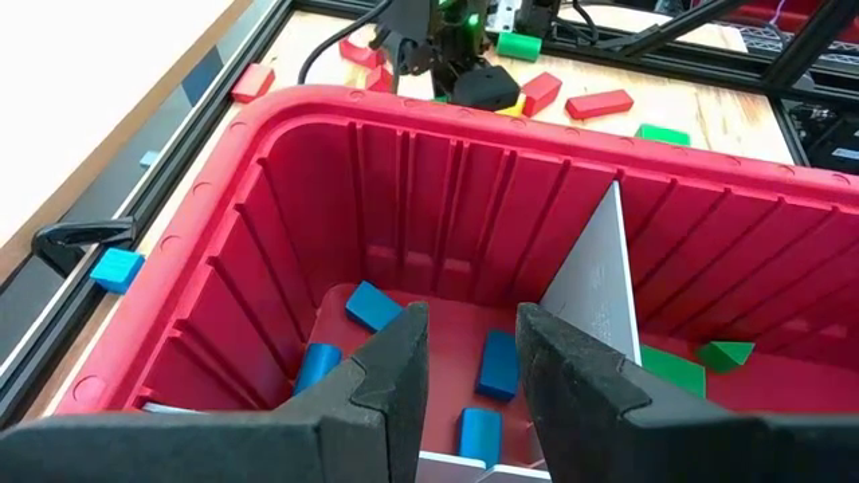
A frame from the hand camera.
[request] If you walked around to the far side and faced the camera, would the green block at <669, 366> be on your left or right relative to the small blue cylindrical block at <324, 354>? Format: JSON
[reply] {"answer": "left"}
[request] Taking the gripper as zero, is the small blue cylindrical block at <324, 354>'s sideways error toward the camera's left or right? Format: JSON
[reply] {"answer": "left"}
